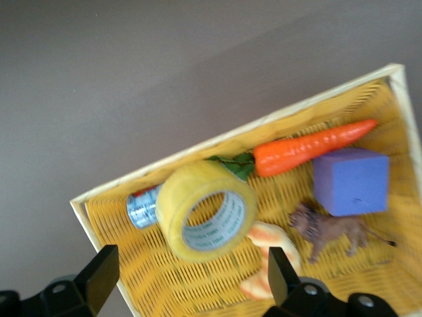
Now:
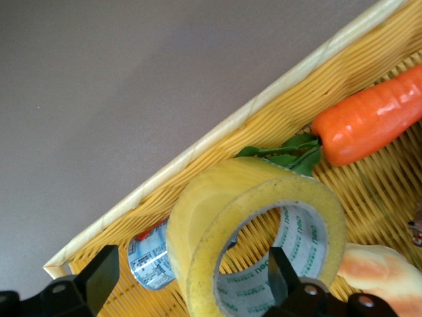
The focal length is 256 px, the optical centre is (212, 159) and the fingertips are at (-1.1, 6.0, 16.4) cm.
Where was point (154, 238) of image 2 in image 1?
[146, 196]
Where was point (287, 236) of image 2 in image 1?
[225, 210]
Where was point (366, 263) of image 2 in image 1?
[264, 232]
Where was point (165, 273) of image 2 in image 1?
[149, 219]
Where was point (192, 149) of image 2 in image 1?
[184, 152]
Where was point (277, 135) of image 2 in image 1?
[233, 151]
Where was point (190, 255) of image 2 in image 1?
[174, 209]
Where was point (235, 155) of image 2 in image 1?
[206, 158]
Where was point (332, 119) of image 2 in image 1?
[262, 151]
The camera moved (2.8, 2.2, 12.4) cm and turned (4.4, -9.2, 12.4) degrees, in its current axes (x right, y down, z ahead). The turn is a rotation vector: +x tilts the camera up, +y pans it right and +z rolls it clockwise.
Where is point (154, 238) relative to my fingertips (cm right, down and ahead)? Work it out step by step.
Same point in image 1: (146, 196)
Lens distortion: small
With the camera's turn undone = (146, 196) rotated by (-4.4, 9.2, -12.4) degrees = (199, 224)
Parallax in x = 199 - 154 = 45 px
Pixels from centre = 199 - 212 = -13 px
Depth = (focal length * move right - pixels from centre * move ahead) / parallax = (256 * 2.8 - (-13) * 12.4) / 45 = (716.8 - (-161.2)) / 45 = 878 / 45 = 19.5 cm
Right of the camera = (x - centre x) * depth / focal length = (154 - 212) * 19.5 / 256 = -4.4 cm
Down from the camera = (y - centre y) * depth / focal length = (238 - 159) * 19.5 / 256 = 6.0 cm
Offset = (right, down, depth) - fingertips = (-4.4, 6.0, 19.5) - (-1.1, 6.0, 16.4) = (-3.3, 0.0, 3.1) cm
Between the fingers? no
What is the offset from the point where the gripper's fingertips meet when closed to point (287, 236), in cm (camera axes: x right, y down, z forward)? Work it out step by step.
Same point in image 1: (225, 210)
Lens distortion: small, but there's too little parallax to triangulate reliably
Estimated depth ≈ 19.7 cm
Right of the camera = (x - centre x) * depth / focal length = (287 - 212) * 19.7 / 256 = 5.8 cm
Down from the camera = (y - centre y) * depth / focal length = (236 - 159) * 19.7 / 256 = 5.9 cm
Offset = (right, down, depth) - fingertips = (5.8, 5.9, 19.7) - (-1.1, 6.0, 16.4) = (6.9, -0.1, 3.3) cm
Between the fingers? no
